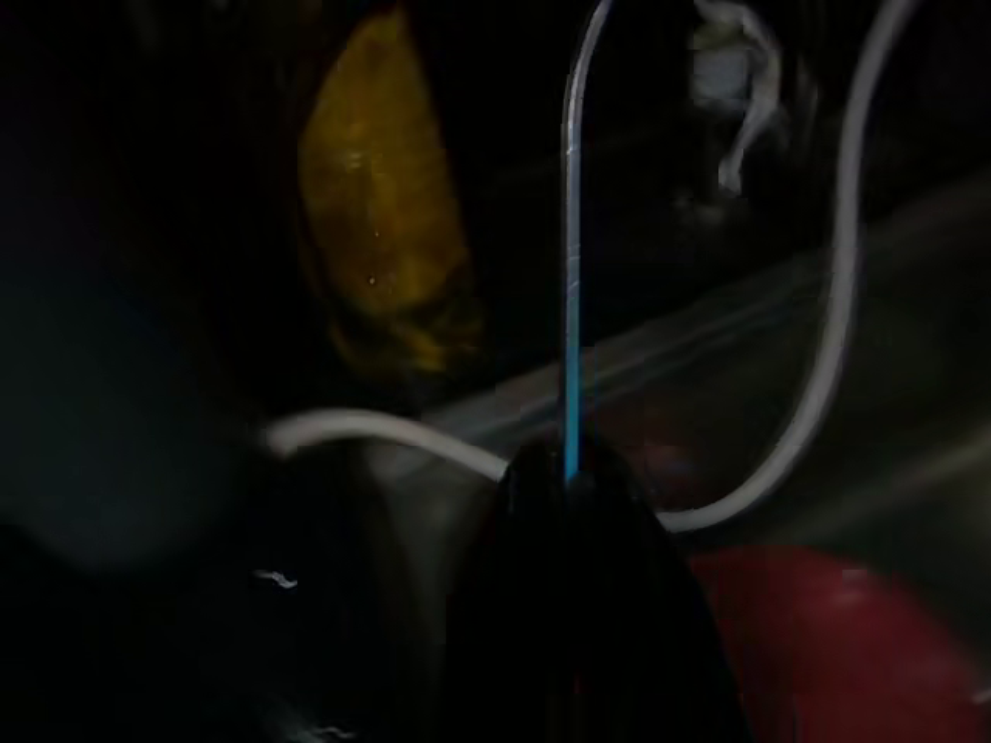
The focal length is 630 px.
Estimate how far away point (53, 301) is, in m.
0.19
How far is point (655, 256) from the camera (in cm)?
36.8
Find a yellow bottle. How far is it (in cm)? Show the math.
Location: (380, 232)
Opposite edges: (343, 48), (418, 375)
Apparent span = sqrt((418 - 343)^2 + (375 - 48)^2) = 335 px
Physical span ≈ 15.6 cm
Depth = focal length * physical span / apparent span = 630 * 15.6 / 335 = 29.3 cm
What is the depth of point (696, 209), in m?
0.39
